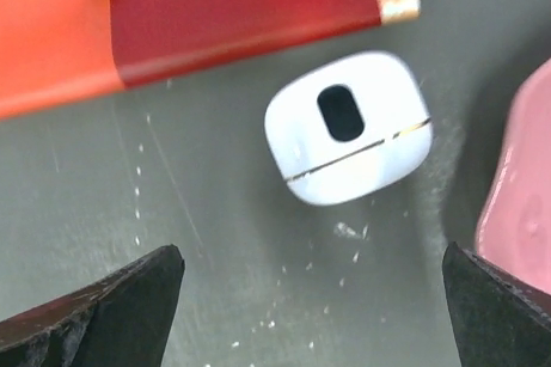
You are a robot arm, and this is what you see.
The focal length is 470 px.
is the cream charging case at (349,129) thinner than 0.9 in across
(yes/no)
no
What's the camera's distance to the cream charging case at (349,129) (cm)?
15.3 cm
